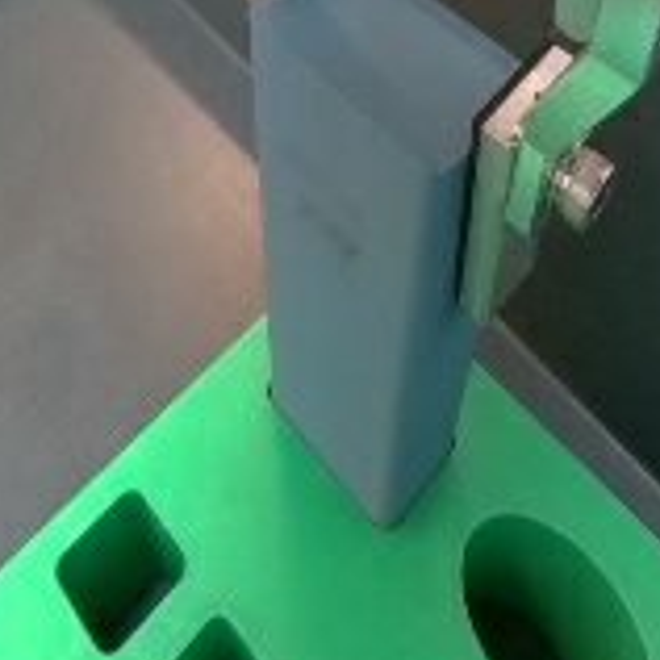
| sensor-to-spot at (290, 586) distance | 17.9 cm |
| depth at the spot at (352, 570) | 18.1 cm |
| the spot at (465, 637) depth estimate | 17.3 cm |
